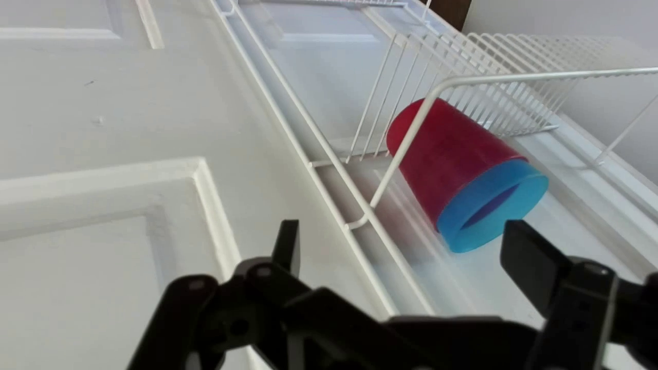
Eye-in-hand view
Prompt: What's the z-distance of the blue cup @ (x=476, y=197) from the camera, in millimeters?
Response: 223

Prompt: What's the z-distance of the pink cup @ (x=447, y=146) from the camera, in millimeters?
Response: 241

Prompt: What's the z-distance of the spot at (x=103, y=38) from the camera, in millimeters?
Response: 365

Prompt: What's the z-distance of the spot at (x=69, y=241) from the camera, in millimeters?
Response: 219

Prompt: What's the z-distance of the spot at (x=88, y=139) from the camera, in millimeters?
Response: 271

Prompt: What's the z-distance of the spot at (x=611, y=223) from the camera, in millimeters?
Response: 346

